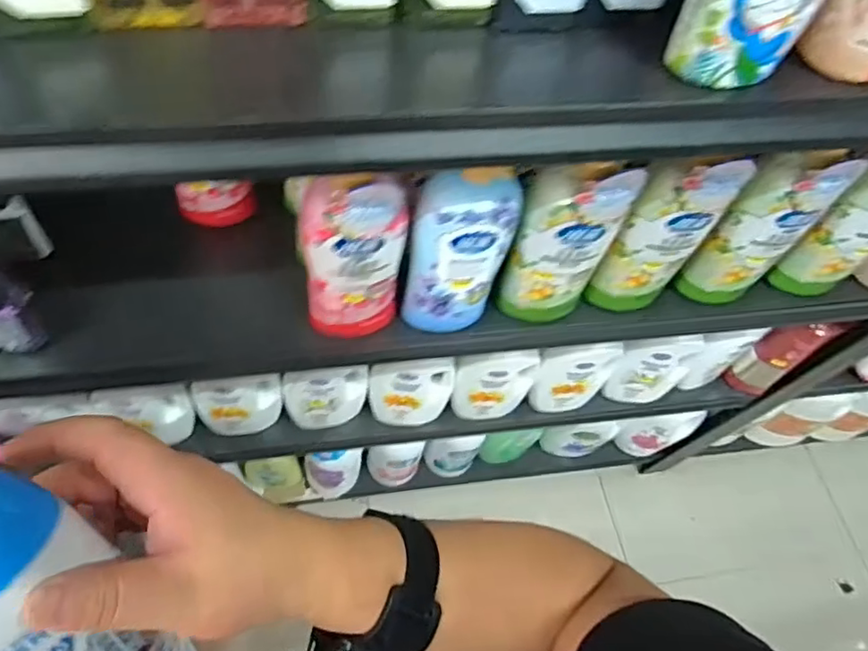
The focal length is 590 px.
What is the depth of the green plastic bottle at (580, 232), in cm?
64.6
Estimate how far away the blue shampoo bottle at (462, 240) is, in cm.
63.9
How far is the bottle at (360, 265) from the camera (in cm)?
61.6
